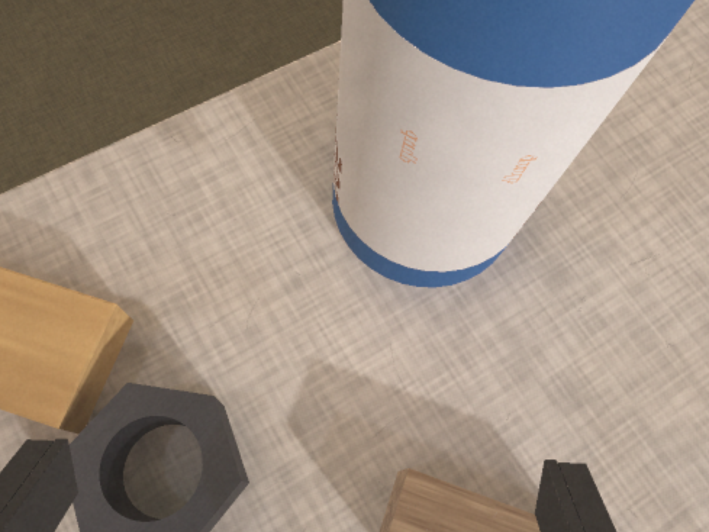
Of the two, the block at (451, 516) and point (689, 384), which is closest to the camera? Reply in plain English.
Of the block at (451, 516) and point (689, 384), the shallower in depth is the block at (451, 516).
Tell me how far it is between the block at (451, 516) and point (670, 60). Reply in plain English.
The direct distance between the block at (451, 516) and point (670, 60) works out to 184mm.
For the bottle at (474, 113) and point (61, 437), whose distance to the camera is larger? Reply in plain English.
In this photo, of the bottle at (474, 113) and point (61, 437), the more distant one is point (61, 437).
